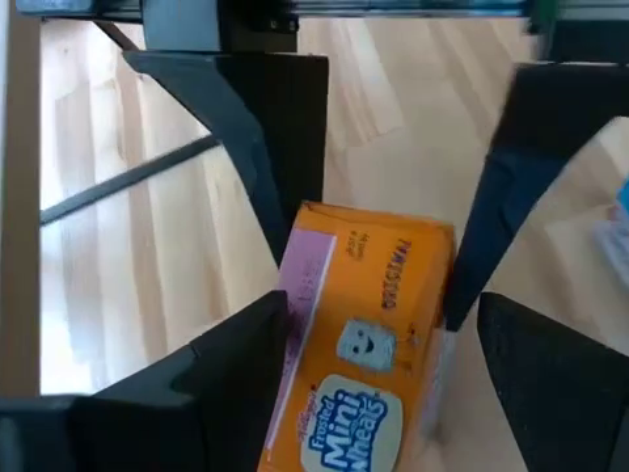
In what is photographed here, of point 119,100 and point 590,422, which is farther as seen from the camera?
point 119,100

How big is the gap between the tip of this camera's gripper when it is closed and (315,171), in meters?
0.049

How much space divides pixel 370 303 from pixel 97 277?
246mm

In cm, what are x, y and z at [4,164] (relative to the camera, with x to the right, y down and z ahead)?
(-8.4, -1.9, 12.2)

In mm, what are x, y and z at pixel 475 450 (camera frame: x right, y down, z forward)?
(71, 95, 181)

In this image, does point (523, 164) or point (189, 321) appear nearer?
point (523, 164)

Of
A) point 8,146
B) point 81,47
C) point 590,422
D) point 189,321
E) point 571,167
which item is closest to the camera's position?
point 590,422

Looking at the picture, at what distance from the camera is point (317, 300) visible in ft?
0.332

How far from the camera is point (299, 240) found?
0.108m

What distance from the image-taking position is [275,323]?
0.301 feet

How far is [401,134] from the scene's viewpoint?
0.793ft

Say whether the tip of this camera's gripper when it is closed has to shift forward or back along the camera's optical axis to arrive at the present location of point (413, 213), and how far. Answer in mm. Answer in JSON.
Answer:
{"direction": "forward", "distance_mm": 117}

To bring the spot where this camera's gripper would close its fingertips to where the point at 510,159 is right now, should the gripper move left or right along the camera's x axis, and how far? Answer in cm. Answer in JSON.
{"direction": "right", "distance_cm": 1.9}

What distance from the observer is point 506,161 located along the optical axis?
8.2 centimetres

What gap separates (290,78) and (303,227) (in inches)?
1.58

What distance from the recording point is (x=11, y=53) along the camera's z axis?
0.141 meters

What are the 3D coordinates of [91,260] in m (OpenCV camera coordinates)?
(-0.148, 0.016, 0.295)

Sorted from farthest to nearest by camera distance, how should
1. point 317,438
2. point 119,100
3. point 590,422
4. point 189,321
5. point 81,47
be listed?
point 81,47, point 119,100, point 189,321, point 317,438, point 590,422

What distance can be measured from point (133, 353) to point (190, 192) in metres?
0.105

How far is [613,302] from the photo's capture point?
0.585 ft

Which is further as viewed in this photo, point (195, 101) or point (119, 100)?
point (119, 100)

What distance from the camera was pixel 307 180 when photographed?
0.125 meters

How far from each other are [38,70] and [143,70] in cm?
8.1

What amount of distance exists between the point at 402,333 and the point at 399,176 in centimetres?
15.5

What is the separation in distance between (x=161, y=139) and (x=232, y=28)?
23.2 centimetres

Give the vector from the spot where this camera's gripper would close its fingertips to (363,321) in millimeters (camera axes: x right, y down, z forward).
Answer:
(-8, -1, -12)

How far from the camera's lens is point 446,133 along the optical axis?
23.2 cm
